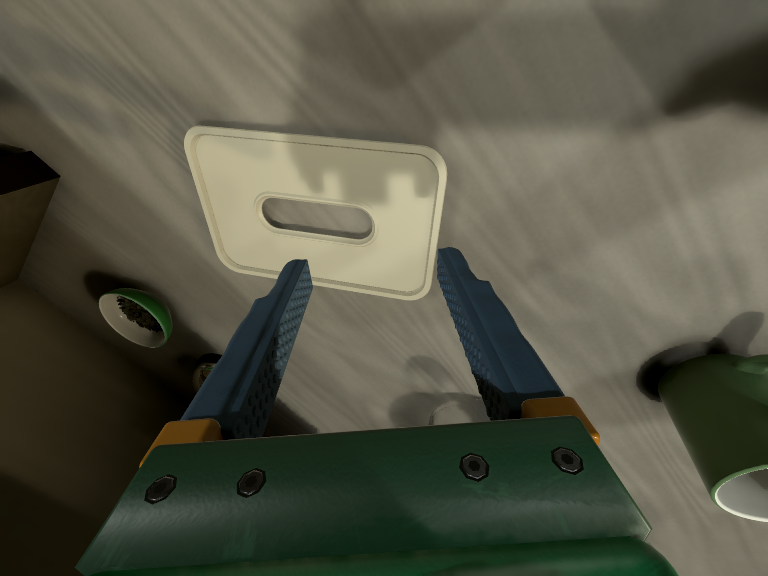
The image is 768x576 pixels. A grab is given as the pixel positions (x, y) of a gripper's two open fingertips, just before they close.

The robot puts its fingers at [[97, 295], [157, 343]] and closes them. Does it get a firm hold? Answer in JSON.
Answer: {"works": false, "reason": "slips"}

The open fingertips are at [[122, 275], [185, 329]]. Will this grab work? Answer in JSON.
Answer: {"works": true}

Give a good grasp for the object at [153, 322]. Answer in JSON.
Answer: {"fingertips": [[125, 275], [184, 331]]}

